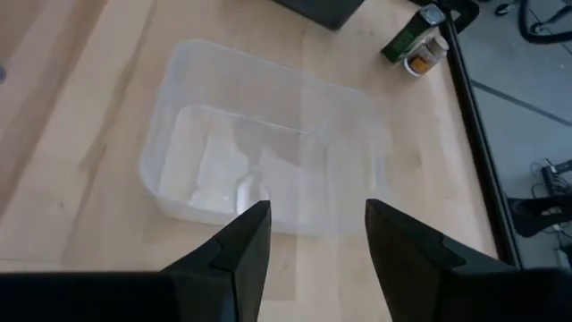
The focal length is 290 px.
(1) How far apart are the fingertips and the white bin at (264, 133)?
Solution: 8.9 in
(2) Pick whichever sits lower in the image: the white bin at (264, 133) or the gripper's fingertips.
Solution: the gripper's fingertips
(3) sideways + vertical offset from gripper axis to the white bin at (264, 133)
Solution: left 1.4 in, down 1.2 in
